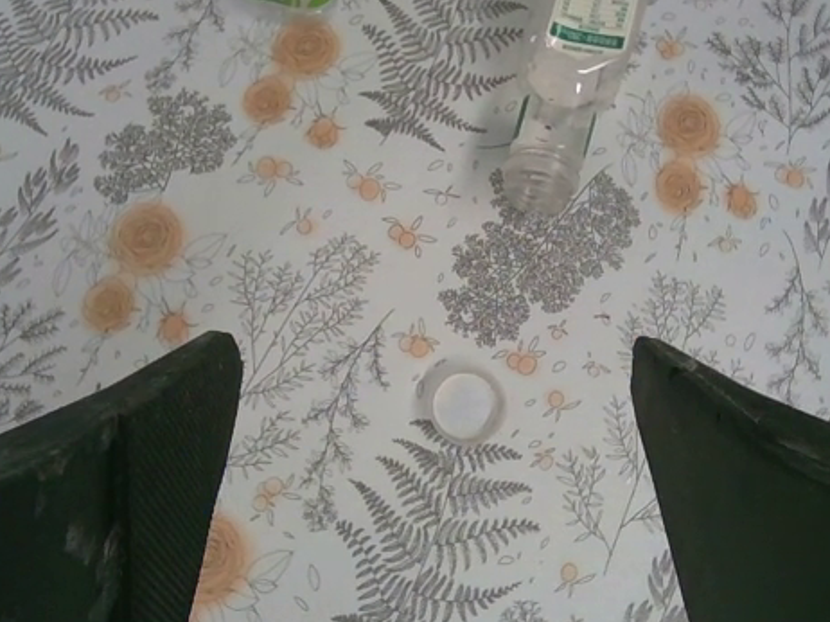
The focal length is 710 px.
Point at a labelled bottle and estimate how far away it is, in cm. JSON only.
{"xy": [586, 8], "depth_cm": 37.9}
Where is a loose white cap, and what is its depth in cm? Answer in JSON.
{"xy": [460, 399], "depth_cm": 38.1}
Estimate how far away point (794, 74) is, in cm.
44.1
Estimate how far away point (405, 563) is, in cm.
36.2
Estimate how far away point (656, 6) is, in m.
0.447
